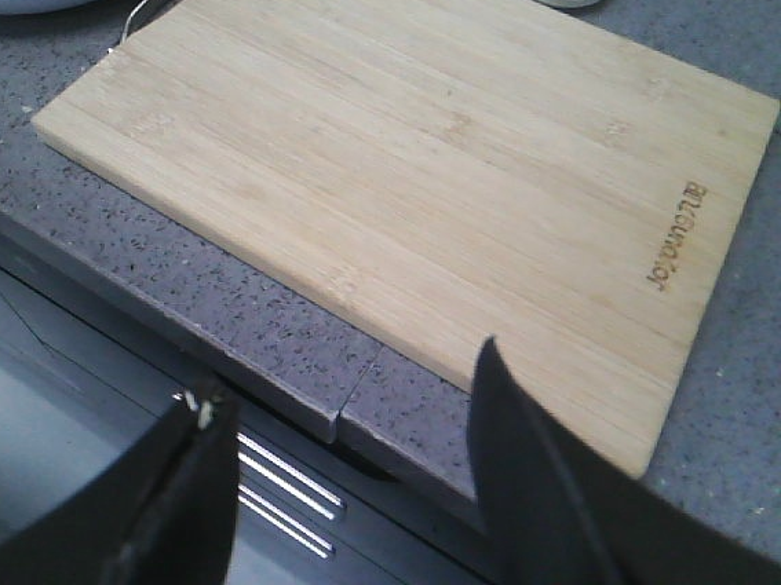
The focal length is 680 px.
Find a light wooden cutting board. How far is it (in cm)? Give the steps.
Location: (464, 165)
Opposite edges: (122, 46), (711, 290)
Apparent span = sqrt((711 - 122)^2 + (290 - 46)^2) = 638 px
True span: about 32.7 cm
Distance from the camera = focal length * true span / apparent span = 680 * 32.7 / 638 = 34.9 cm
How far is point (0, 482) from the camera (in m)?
1.06
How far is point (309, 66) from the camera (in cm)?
37.8
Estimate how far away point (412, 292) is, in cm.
30.8
